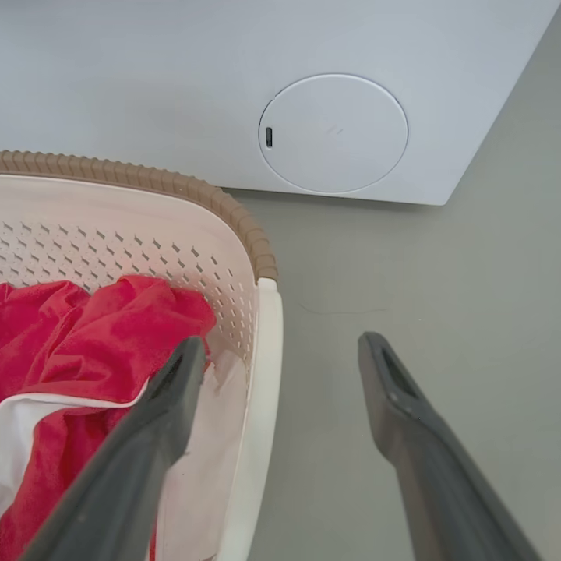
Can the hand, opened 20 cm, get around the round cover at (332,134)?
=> Yes
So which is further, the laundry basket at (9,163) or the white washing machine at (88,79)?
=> The white washing machine
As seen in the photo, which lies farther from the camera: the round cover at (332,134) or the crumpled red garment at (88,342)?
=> The round cover
